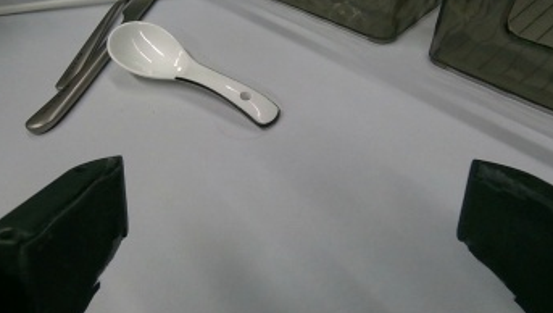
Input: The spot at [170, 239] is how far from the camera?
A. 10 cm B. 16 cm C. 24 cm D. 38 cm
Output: B
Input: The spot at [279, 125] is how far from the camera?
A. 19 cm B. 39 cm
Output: A
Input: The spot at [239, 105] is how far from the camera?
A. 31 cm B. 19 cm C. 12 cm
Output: B
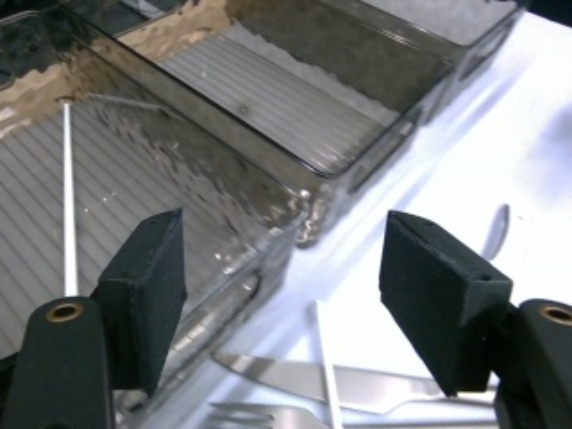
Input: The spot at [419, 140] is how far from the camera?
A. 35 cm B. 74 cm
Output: A
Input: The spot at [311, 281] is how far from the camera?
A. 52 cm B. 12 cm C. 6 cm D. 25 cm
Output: D
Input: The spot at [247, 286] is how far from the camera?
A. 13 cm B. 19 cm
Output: B
